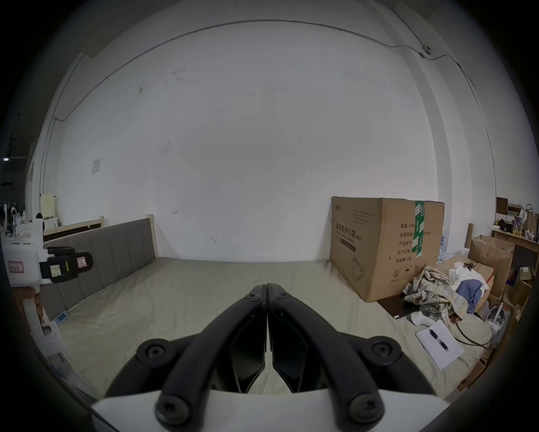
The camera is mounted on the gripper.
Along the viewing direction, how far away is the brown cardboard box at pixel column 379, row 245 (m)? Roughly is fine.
0.58
